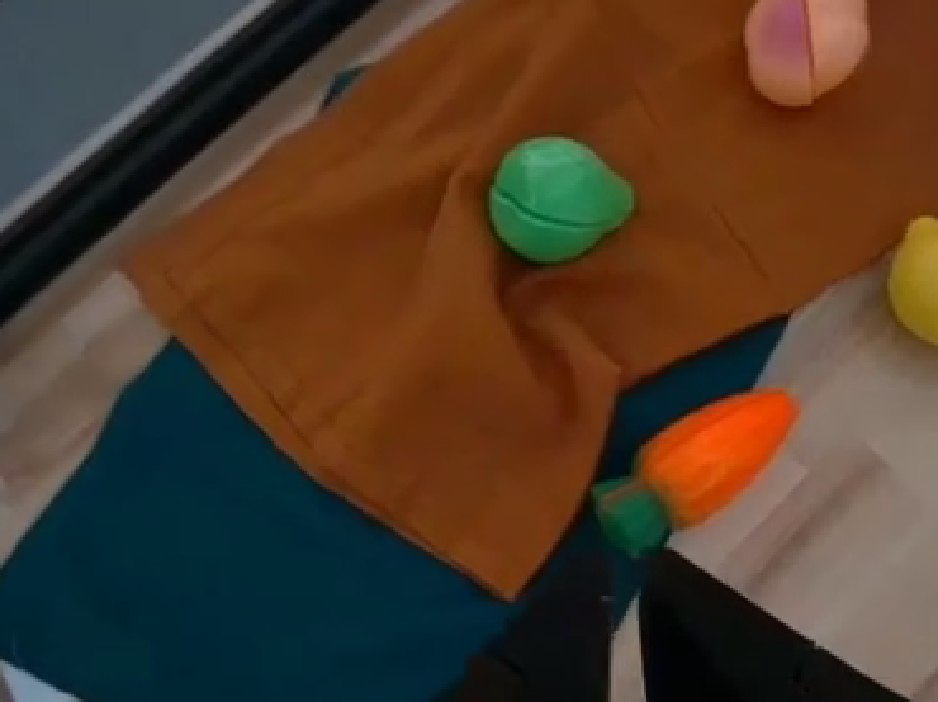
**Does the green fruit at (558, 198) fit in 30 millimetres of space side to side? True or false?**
False.

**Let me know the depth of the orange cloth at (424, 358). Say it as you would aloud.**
Three hundred thirty-one millimetres.

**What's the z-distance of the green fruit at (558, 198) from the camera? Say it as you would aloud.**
Three hundred twenty-three millimetres.

